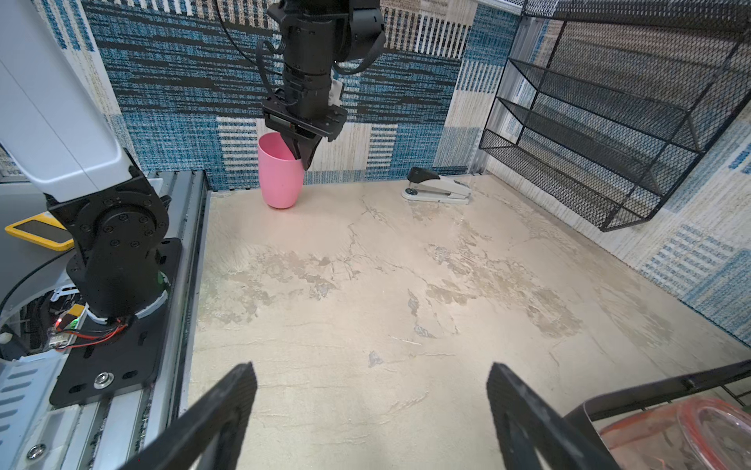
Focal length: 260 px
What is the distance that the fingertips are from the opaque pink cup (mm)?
390 millimetres
